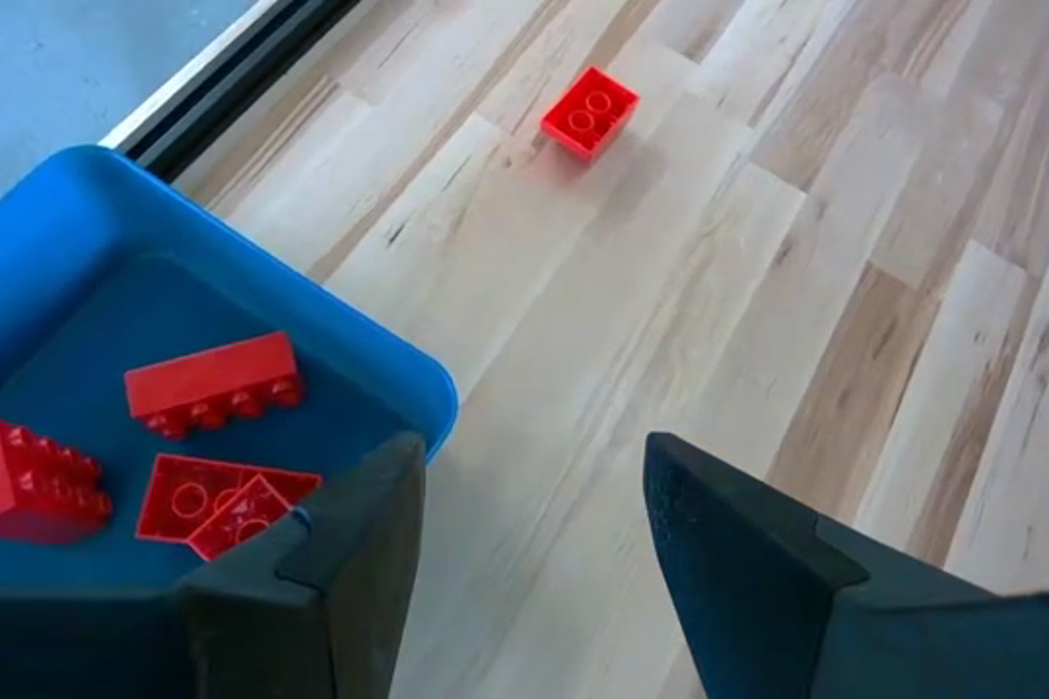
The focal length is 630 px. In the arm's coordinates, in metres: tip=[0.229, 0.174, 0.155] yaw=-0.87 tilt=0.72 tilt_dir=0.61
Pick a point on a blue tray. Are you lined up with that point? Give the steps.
Blue tray: pixel (115, 214)
Where the gripper would land if it went straight down: (483, 546)
Offset right in the picture ≈ -0.163 m
Offset up in the picture ≈ 0.135 m
Picture right, in the arm's axes = (cos(yaw), sin(yaw)) = (cos(-0.87), sin(-0.87)) = (0.645, -0.764)
Picture up, in the arm's axes = (-sin(yaw), cos(yaw)) = (0.764, 0.645)
Move = offset right * picture right + offset up * picture up = -0.163 * (0.645, -0.764) + 0.135 * (0.764, 0.645) = (-0.002, 0.212) m
Goal = tip + move = (0.229, 0.174) + (-0.002, 0.212) = (0.227, 0.386) m
Length of the move = sqrt((-0.002)^2 + 0.212^2) = 0.212 m
Lined up (within 0.02 m)? 0.212 >= 0.02, so no
